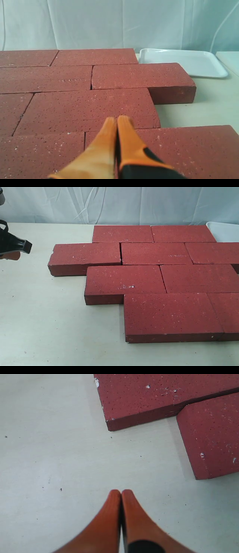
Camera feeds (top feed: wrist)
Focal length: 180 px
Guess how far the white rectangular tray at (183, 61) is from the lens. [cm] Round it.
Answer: 63
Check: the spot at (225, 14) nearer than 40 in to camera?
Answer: yes
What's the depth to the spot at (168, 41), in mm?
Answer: 716
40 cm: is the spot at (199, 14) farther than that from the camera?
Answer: yes
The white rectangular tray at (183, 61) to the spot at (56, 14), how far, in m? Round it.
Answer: 0.46
